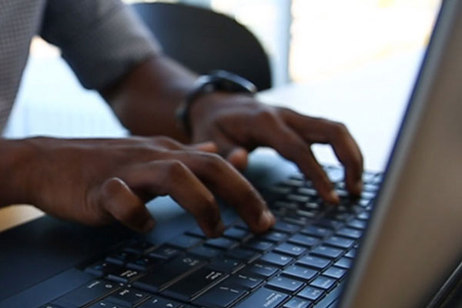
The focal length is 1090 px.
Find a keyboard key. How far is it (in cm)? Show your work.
Location: (169, 273)
Edge pixels: (137, 287), (201, 259)
Size in the image = sqrt((201 - 137)**2 + (287 - 259)**2) = 70 px
Actual size ~ 3.6 cm
Distance from the camera = focal length * actual size / size in the image = 1090 * 3.6 / 70 = 56.1 cm
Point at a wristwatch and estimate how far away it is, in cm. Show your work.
Location: (209, 88)
Edge pixels: (175, 115), (240, 76)
Size in the image = sqrt((240 - 175)**2 + (115 - 76)**2) = 76 px
Actual size ~ 5.9 cm
Distance from the camera = focal length * actual size / size in the image = 1090 * 5.9 / 76 = 84.6 cm
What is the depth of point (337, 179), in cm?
73.4
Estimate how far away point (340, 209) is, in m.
0.673
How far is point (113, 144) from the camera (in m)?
0.668
